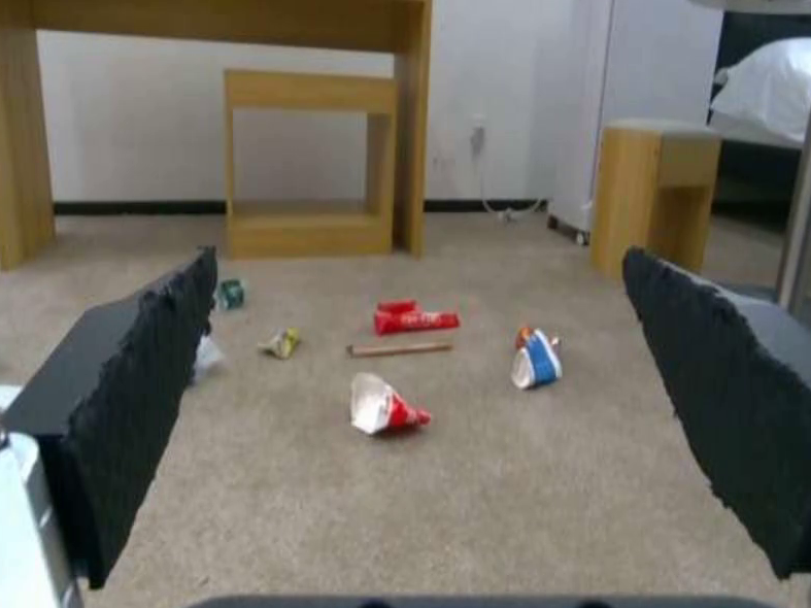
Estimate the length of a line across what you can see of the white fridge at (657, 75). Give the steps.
True span ≈ 59.6 cm
Edges: (571, 63), (712, 84)
Span in the image = sqrt((712 - 571)^2 + (84 - 63)^2) = 143 px
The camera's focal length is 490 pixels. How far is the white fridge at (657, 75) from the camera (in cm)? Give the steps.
Distance from the camera = focal length * true span / span in the image = 490 * 59.6 / 143 = 204.2 cm
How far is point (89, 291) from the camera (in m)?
1.413
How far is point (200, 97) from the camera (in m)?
2.164
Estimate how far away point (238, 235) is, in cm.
170.0
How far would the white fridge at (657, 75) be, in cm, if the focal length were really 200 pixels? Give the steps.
Distance from the camera = focal length * true span / span in the image = 200 * 59.6 / 143 = 83.4 cm
